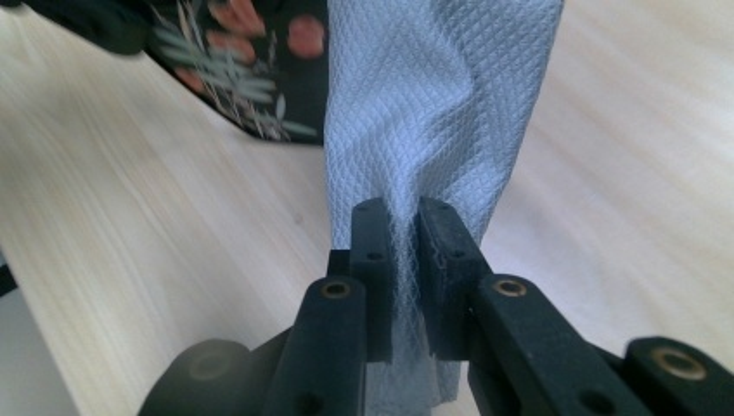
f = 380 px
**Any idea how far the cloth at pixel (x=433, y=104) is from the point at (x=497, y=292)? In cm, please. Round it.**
approx. 5 centimetres

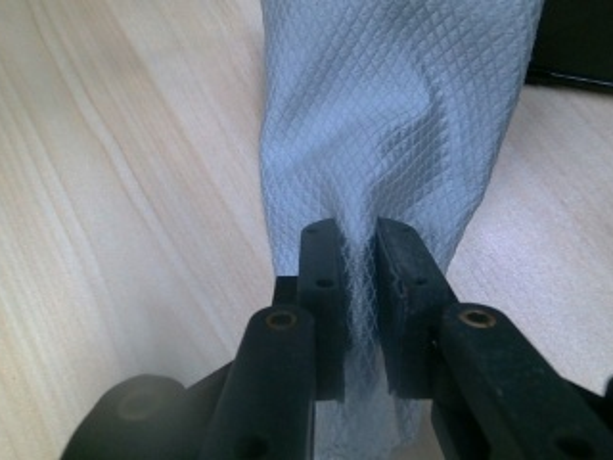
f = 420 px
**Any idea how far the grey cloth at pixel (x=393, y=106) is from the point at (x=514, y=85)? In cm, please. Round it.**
approx. 3 centimetres

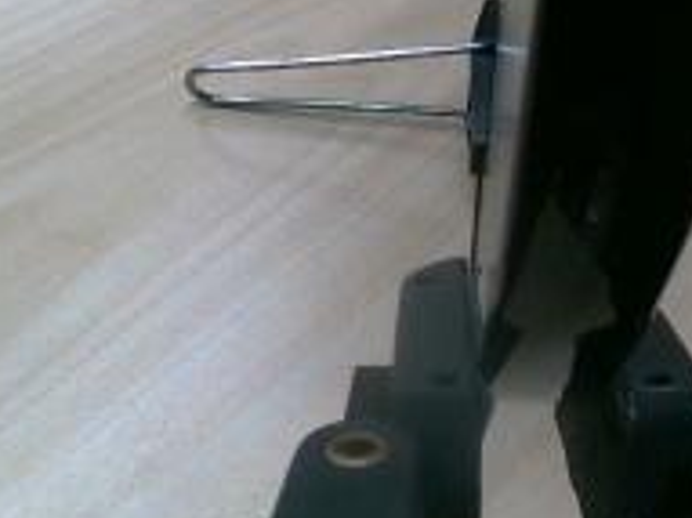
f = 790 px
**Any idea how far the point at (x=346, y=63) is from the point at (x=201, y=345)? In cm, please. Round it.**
approx. 9 centimetres

